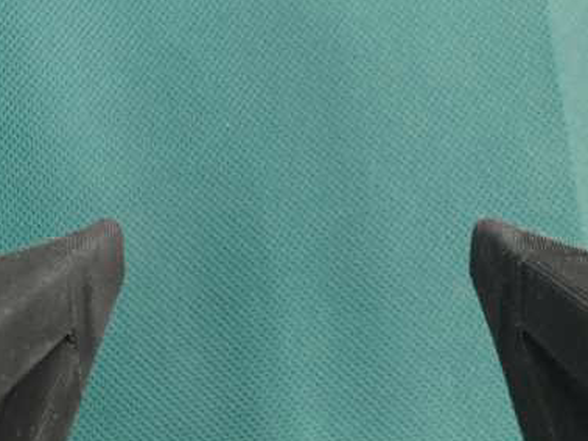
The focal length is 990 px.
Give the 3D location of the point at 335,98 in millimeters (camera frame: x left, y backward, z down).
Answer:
(-9, -220, -27)

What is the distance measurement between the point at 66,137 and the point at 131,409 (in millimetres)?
62

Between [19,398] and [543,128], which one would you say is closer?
[19,398]

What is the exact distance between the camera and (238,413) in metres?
0.212

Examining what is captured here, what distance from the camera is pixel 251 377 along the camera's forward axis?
213 millimetres

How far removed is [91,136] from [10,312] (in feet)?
0.357

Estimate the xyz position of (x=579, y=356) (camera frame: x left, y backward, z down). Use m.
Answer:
(-0.034, -0.120, 0.016)

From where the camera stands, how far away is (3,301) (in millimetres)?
118

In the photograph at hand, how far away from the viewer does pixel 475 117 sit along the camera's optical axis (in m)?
0.218

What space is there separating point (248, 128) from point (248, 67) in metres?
0.014

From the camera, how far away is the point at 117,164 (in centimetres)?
21.9

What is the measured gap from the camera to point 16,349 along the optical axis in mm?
119

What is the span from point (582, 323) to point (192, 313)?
0.112m

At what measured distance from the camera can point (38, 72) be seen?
22.3 cm

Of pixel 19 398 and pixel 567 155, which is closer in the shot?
pixel 19 398

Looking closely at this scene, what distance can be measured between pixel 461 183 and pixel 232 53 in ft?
0.191

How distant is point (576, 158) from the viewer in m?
0.216

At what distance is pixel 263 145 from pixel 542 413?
0.102 metres

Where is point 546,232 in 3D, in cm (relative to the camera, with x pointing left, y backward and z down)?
(-5.4, -21.4, 0.3)

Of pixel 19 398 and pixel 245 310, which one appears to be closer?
pixel 19 398

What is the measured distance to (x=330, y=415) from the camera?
0.211 meters
